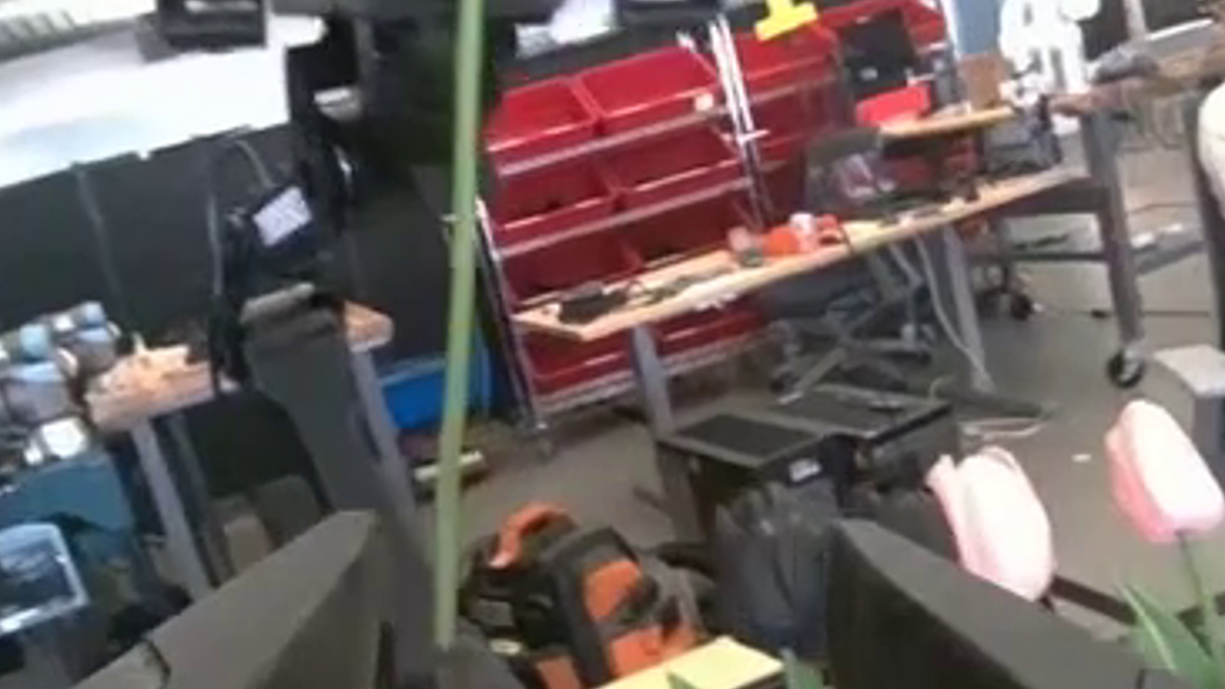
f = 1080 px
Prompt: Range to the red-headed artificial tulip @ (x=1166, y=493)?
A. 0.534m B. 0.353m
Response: B

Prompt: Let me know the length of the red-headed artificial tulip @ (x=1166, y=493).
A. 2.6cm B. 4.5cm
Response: B

